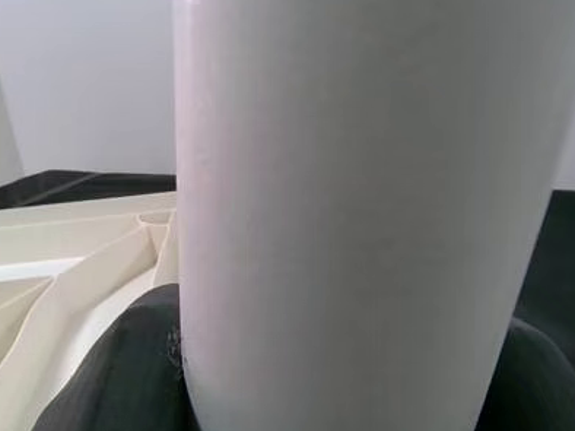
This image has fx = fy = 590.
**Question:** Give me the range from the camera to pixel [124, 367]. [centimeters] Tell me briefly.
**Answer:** Approximately 6.3cm.

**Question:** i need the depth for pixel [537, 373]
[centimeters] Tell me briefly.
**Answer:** 6.4cm, roughly.

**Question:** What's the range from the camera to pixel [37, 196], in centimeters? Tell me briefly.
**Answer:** I'd say 71.1cm.

